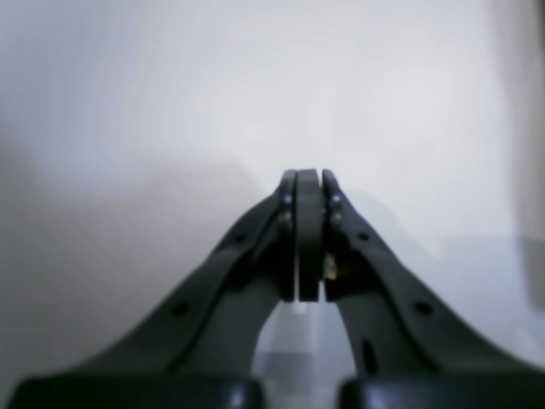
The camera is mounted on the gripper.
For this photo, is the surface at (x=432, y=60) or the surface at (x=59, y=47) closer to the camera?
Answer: The surface at (x=432, y=60).
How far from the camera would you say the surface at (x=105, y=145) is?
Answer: About 179 millimeters.
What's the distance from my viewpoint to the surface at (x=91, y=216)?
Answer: About 183 millimeters.
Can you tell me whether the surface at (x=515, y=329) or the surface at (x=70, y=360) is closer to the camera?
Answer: The surface at (x=515, y=329).
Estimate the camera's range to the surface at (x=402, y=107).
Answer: About 133 millimeters.
